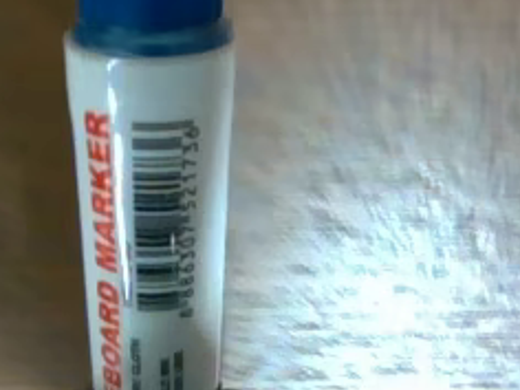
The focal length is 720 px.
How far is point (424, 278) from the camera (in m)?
0.098
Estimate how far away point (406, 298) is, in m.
0.100
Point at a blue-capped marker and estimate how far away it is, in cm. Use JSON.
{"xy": [150, 58], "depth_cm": 6.3}
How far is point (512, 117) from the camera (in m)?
0.088
